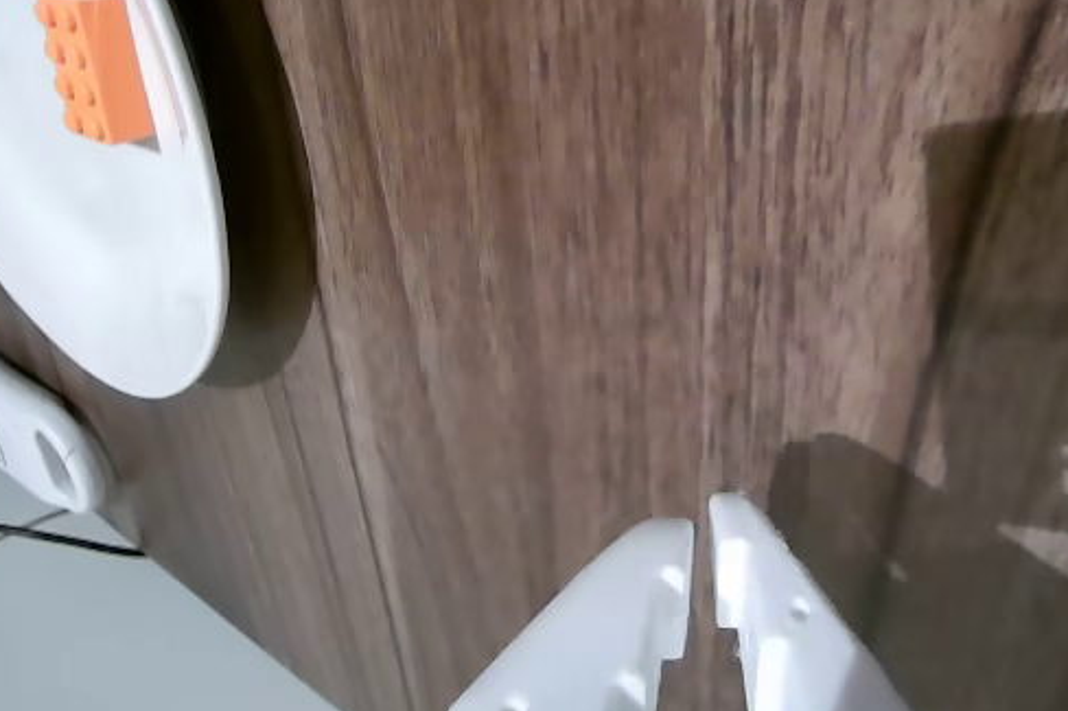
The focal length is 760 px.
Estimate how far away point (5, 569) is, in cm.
30.0
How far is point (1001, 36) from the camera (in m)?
0.080
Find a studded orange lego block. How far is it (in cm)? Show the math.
Location: (88, 22)
Endpoints: (57, 74), (134, 56)
Apparent size = √((134 − 57)² + (74 − 56)²) = 79 px
Actual size ≈ 1.6 cm
Depth = focal length × actual size ÷ apparent size = 760 × 1.6 ÷ 79 = 15.4 cm
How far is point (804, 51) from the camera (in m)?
0.092
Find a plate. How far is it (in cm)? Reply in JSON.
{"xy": [103, 239], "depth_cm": 20.0}
